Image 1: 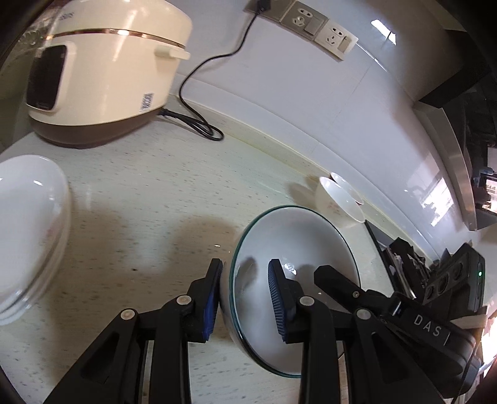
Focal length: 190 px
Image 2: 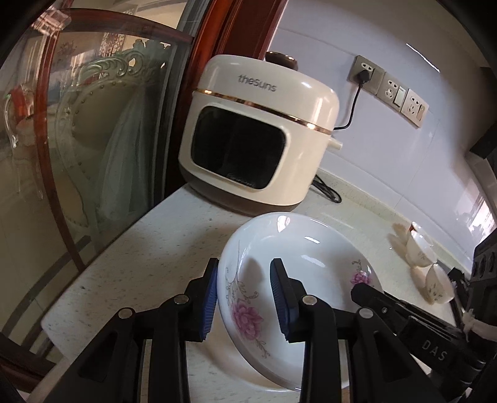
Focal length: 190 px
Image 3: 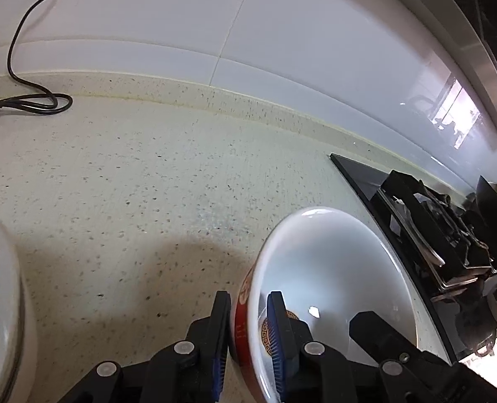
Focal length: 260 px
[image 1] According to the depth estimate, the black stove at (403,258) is 361 millimeters from the camera.
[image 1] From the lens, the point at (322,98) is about 369 millimeters away.
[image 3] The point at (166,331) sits 137 millimeters from the camera.
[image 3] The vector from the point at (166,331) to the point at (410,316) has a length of 143 millimeters.
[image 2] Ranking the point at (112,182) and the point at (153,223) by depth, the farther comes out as the point at (112,182).
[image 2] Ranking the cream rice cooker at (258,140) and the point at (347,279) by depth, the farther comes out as the cream rice cooker at (258,140).
